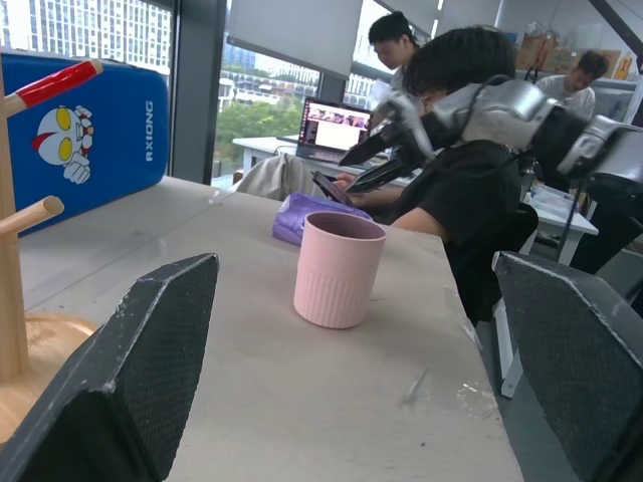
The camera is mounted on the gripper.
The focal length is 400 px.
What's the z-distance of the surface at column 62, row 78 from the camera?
9.0 inches
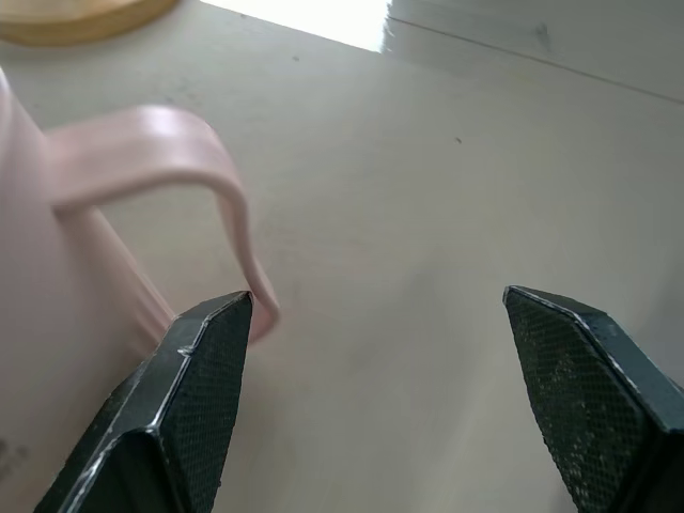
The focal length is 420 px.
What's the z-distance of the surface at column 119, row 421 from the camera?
2.3 inches
